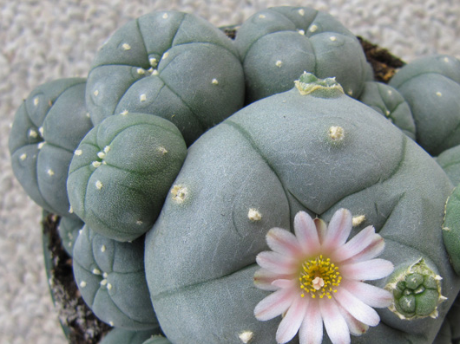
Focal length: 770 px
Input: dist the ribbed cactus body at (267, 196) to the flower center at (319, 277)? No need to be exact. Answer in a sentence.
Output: Between the ribbed cactus body at (267, 196) and the flower center at (319, 277), the distance is 21 millimetres.
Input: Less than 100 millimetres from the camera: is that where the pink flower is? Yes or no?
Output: No
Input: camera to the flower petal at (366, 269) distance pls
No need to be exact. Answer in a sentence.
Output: The flower petal at (366, 269) appears at a camera distance of 143 millimetres.
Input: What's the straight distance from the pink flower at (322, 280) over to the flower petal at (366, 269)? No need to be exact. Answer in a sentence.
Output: The vector from the pink flower at (322, 280) to the flower petal at (366, 269) has a length of 9 millimetres.
